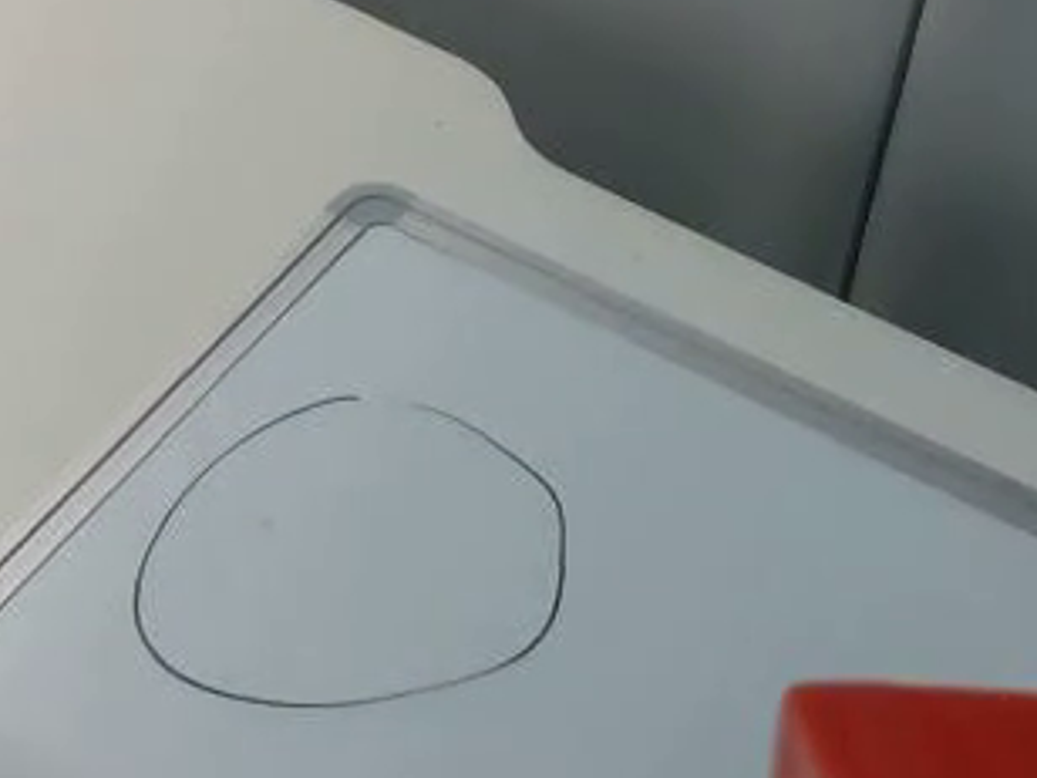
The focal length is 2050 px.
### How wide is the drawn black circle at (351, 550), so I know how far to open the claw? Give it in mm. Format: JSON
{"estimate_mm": 133}

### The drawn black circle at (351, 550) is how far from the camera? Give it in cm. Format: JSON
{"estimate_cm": 64.3}

